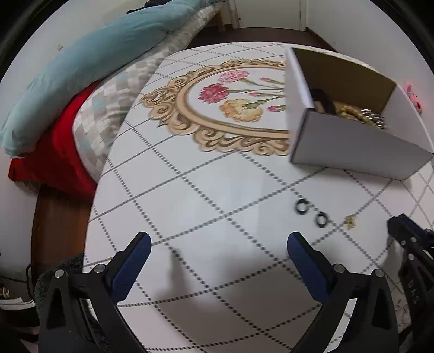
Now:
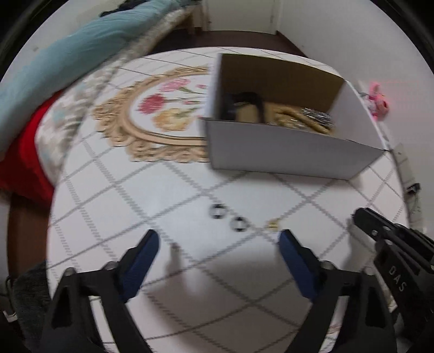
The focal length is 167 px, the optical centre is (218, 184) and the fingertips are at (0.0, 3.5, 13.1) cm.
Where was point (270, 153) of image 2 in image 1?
[352, 150]
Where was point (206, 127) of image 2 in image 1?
[304, 118]
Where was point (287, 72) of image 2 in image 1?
[347, 71]
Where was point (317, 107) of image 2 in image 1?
[373, 108]
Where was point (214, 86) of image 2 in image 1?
[303, 78]
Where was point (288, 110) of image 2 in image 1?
[350, 109]
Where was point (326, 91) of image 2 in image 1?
[380, 92]
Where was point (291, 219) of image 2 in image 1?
[362, 216]
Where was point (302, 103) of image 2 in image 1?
[360, 103]
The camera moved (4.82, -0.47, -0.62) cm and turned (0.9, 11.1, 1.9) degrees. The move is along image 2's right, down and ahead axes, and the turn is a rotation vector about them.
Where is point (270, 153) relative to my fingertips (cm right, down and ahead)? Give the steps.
Same point in image 1: (352, 150)
Lens distortion: too large to triangulate
Depth ≈ 13.5 cm
Right of the camera ≈ 4.4 cm
Down from the camera ≈ -2.6 cm
Offset = (right, down, depth) − fingertips = (4.4, -2.6, 13.5) − (0.0, 3.5, 13.1) = (4.4, -6.1, 0.4) cm
Between the fingers? no
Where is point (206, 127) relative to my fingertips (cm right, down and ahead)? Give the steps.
Same point in image 1: (304, 118)
Lens distortion: too large to triangulate
Depth ≈ 11.1 cm
Right of the camera = (x − centre x) × depth ÷ focal length = (206 − 218) × 11.1 ÷ 167 = -0.8 cm
Down from the camera = (y − centre y) × depth ÷ focal length = (127 − 184) × 11.1 ÷ 167 = -3.8 cm
Offset = (right, down, depth) − fingertips = (-0.8, -3.8, 11.1) − (0.0, 3.5, 13.1) = (-0.8, -7.3, -2.0) cm
Between the fingers? no
